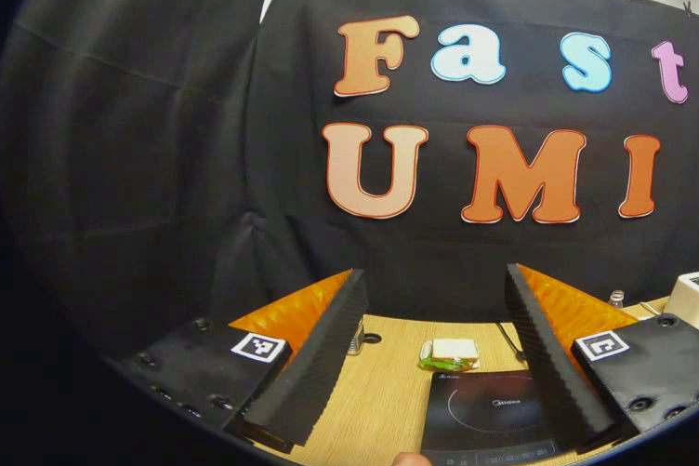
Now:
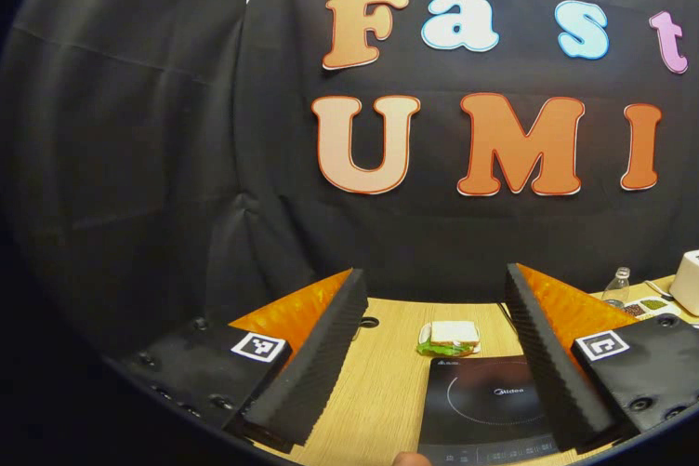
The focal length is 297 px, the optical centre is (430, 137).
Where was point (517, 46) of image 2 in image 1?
[522, 79]
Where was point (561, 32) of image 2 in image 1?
[566, 64]
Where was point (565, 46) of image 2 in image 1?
[569, 79]
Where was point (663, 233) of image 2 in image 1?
[658, 258]
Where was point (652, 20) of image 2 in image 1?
[655, 51]
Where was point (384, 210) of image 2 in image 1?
[389, 234]
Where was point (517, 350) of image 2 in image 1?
[514, 365]
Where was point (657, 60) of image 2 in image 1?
[658, 91]
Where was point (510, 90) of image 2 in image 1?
[515, 123]
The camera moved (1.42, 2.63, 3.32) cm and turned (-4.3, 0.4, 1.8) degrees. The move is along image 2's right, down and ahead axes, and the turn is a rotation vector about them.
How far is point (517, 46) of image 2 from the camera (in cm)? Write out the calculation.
In image 1: (522, 79)
Lens distortion: too large to triangulate
Estimated depth ≈ 79.8 cm
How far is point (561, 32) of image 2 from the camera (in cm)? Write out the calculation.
In image 1: (566, 64)
Lens distortion: too large to triangulate
Estimated depth ≈ 79.5 cm
